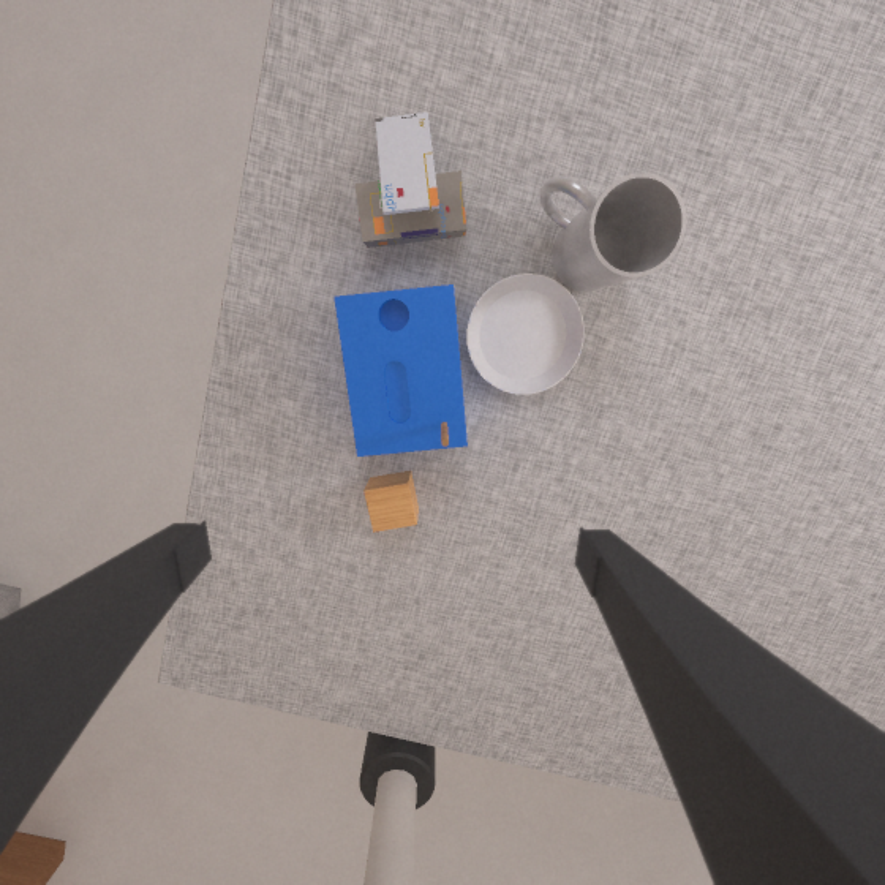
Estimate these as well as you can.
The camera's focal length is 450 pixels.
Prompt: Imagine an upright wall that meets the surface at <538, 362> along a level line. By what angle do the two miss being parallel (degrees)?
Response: Roughly 90°.

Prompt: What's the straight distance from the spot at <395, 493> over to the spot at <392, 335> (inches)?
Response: Roughly 5.8 inches.

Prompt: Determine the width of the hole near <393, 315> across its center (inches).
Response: Roughly 1.0 inches.

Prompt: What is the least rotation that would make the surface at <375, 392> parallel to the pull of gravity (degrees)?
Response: Roughly 90°.

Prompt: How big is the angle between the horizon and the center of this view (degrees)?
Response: Roughly 77°.

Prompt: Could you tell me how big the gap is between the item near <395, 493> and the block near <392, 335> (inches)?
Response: Roughly 1.4 inches.

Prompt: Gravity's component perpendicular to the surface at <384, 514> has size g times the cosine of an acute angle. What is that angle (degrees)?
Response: Roughly 0°.

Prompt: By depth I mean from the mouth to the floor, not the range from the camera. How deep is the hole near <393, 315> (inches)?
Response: Roughly 0.4 inches.

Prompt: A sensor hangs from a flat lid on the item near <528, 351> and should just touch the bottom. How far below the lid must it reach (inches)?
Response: Roughly 0.6 inches.

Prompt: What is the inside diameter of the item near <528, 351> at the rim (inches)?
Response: Roughly 4.2 inches.

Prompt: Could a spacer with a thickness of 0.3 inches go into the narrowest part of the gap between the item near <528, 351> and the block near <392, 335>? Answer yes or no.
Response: Yes.

